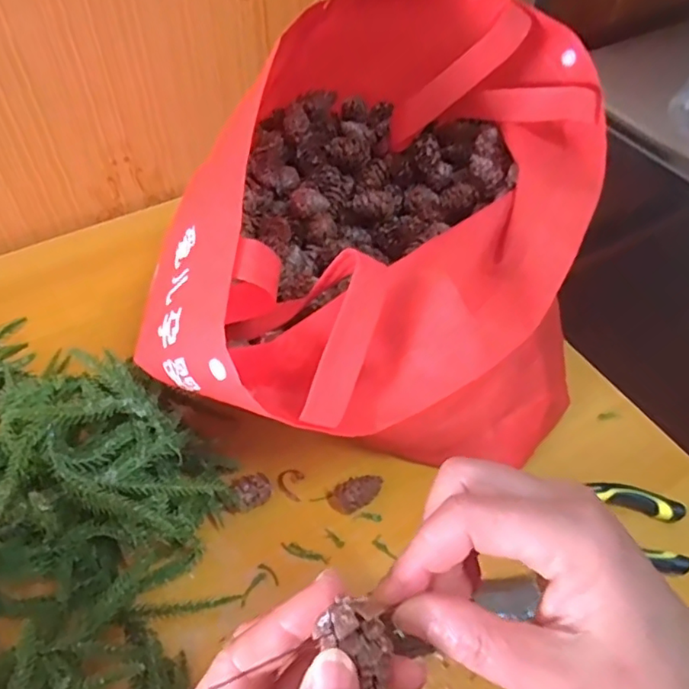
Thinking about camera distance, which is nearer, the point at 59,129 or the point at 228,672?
the point at 228,672

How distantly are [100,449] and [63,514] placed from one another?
1.76 inches

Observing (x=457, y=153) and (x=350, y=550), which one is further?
(x=457, y=153)

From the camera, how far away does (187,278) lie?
0.35 meters

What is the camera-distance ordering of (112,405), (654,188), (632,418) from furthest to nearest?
(654,188) > (632,418) > (112,405)

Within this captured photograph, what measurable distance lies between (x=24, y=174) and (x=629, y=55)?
820mm

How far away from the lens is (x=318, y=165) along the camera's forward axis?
491mm

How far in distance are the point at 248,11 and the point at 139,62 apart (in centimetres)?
11.0

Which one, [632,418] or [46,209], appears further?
[46,209]

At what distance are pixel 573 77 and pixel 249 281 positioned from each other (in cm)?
33.1

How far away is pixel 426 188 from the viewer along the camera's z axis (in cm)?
51.2

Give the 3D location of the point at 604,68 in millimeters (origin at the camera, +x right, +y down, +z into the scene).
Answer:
(391, -414, 942)

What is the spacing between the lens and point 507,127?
493 millimetres

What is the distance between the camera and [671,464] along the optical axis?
1.524 ft

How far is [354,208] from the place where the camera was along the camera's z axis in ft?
1.64

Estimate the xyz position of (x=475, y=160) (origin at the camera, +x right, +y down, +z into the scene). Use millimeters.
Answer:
(100, -139, 469)

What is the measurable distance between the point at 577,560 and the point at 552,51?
1.421 feet

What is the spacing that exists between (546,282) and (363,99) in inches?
10.07

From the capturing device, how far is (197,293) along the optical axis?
33.4 cm

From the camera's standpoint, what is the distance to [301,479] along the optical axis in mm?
436

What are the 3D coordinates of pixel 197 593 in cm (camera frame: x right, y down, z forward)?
(-9.6, 16.2, 38.2)

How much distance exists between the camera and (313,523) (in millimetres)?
417

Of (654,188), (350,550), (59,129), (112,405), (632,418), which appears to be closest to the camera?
(112,405)
